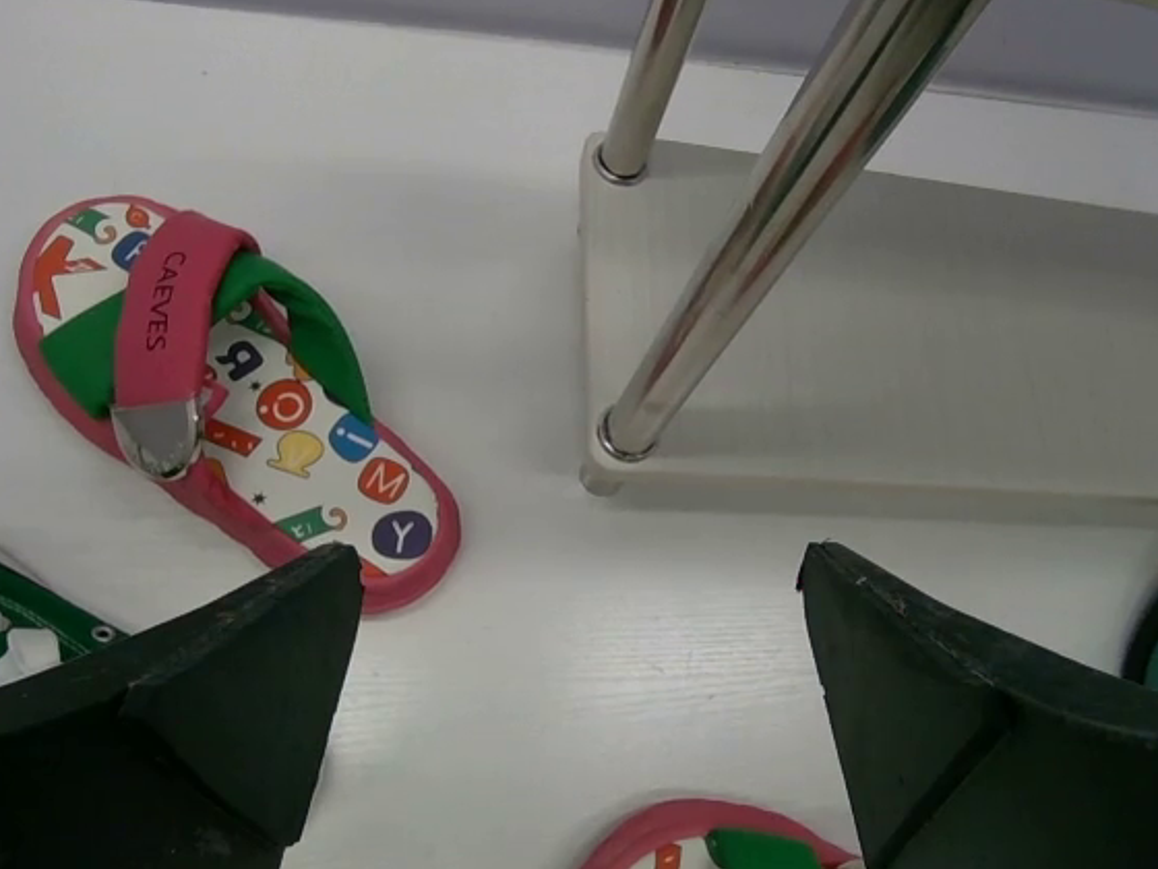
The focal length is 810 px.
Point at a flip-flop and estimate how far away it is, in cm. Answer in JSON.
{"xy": [176, 346], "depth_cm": 33.7}
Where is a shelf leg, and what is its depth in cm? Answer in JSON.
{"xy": [910, 9], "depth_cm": 15.8}
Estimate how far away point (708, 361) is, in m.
0.30
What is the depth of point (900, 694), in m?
0.10
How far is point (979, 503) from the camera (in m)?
0.50
